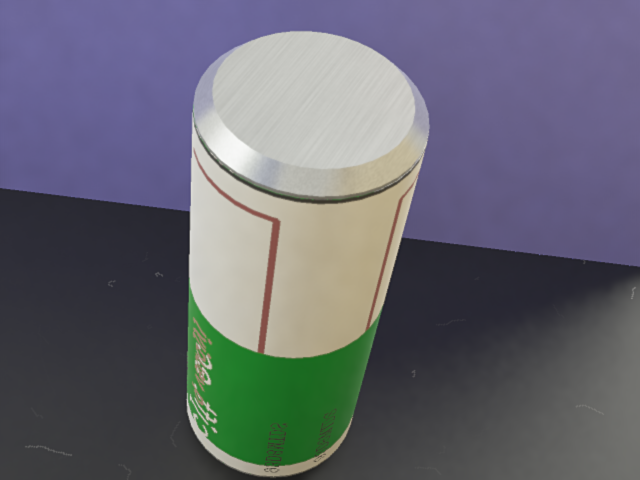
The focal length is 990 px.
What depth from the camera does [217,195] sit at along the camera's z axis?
0.711 feet

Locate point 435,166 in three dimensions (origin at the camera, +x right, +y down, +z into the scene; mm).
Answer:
(40, -26, 344)

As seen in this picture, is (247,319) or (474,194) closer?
(247,319)

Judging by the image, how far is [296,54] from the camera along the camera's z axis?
0.227 metres

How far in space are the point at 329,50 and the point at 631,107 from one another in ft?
0.436

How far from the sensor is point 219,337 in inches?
10.00

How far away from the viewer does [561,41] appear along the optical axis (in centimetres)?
30.1

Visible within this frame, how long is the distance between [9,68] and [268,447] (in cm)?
14.9

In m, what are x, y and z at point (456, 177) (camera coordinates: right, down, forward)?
(0.048, -0.022, 0.348)

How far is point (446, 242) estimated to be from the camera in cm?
37.4

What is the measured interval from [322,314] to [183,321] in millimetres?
111

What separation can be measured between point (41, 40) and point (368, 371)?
151 mm

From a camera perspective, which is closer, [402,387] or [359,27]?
[359,27]

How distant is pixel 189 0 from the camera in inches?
11.73

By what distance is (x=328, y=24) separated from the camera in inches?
11.86

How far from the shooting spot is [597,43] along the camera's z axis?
11.83 inches

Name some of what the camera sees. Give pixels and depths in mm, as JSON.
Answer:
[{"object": "can", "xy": [293, 241], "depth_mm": 215}]

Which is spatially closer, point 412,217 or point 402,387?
point 402,387
